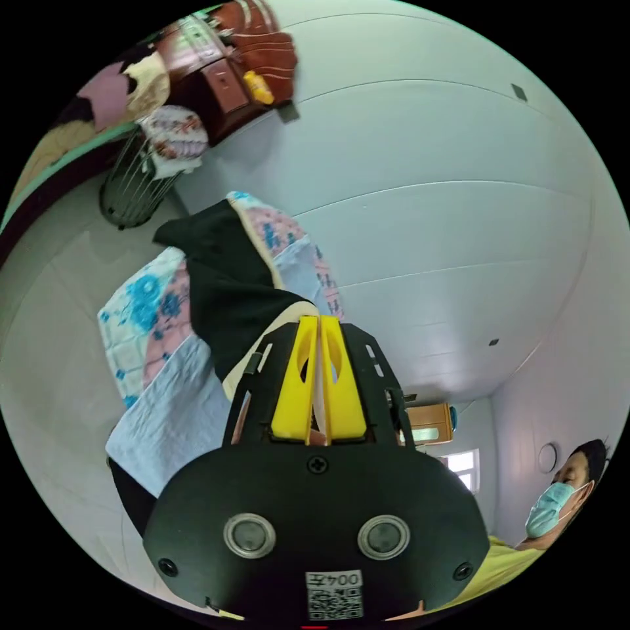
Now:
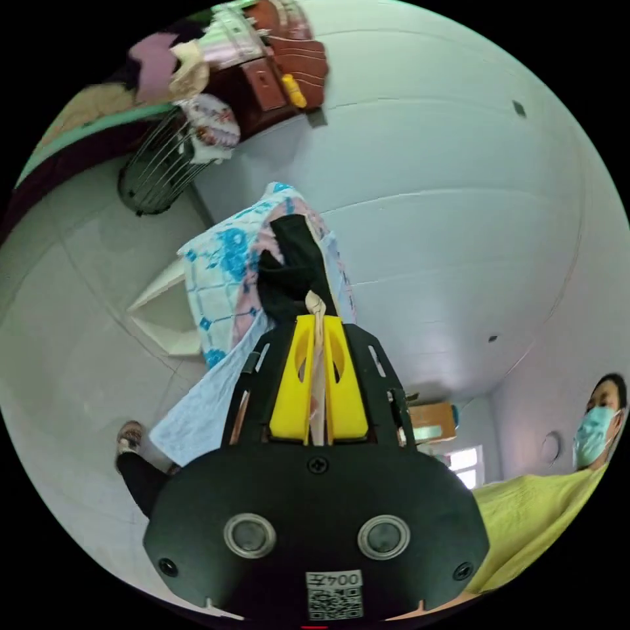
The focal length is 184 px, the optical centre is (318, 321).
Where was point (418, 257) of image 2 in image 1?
[409, 257]
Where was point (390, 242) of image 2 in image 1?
[376, 242]
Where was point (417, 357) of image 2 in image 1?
[413, 359]
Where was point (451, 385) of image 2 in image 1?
[450, 387]
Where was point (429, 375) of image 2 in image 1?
[427, 377]
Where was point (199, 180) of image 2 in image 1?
[179, 186]
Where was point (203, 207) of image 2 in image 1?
[185, 212]
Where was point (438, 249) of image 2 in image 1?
[431, 248]
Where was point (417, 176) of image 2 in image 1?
[403, 168]
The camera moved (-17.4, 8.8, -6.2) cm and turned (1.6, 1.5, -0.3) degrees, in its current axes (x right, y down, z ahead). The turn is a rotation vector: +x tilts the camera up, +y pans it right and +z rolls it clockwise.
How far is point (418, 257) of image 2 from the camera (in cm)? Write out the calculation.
Match in image 1: (409, 257)
Lens distortion: too large to triangulate
Depth by eye ≈ 138.7 cm
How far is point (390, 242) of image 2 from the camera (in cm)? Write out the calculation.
Match in image 1: (376, 242)
Lens distortion: too large to triangulate
Depth by eye ≈ 134.3 cm
